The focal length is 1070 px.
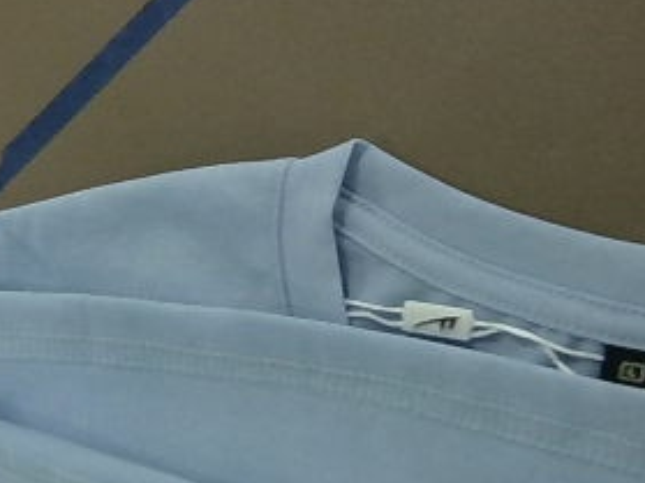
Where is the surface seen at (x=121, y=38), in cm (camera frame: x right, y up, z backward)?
(-6.1, 6.2, -32.2)

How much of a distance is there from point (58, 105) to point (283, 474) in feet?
0.441

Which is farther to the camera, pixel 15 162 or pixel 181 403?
pixel 15 162

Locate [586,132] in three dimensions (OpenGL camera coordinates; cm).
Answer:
(6.6, 2.7, -27.1)

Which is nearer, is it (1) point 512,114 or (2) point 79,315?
(1) point 512,114

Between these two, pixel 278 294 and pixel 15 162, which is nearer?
pixel 278 294

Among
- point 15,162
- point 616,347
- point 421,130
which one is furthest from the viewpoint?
point 15,162

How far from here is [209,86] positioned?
0.310 meters

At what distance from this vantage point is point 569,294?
262 millimetres

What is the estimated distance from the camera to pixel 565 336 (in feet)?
0.864

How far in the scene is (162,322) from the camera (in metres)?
0.290

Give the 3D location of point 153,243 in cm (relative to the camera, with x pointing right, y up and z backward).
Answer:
(-4.8, -0.1, -30.0)

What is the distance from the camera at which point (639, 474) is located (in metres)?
0.248

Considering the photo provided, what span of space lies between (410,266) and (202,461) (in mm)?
76

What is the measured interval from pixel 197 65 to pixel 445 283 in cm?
10.0

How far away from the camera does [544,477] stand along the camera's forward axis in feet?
0.838

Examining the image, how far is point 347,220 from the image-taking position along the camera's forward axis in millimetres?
283

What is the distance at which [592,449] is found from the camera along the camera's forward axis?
25.2 centimetres

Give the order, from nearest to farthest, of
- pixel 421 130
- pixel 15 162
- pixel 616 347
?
pixel 616 347, pixel 421 130, pixel 15 162

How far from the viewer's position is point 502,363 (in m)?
0.260

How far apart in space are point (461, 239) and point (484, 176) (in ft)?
0.062

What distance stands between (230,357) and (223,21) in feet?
0.324

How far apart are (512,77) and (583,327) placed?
0.067 m
